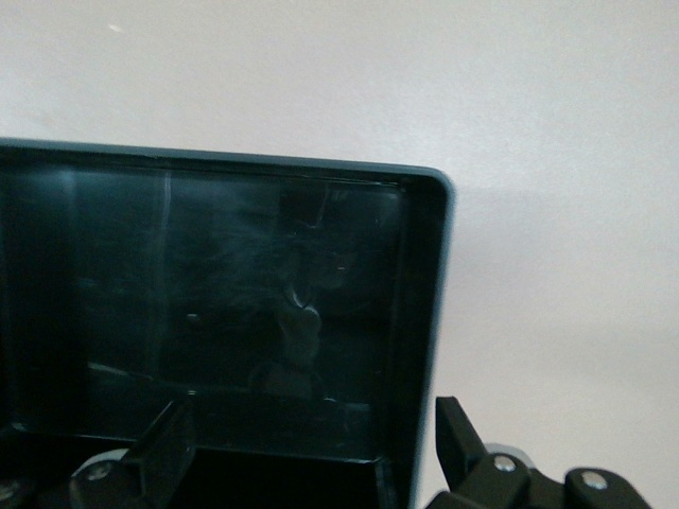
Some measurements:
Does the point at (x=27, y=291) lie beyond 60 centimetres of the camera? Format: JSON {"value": false}
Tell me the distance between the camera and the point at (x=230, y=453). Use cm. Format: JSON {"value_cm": 32.4}
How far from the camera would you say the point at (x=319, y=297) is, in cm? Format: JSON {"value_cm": 30.4}
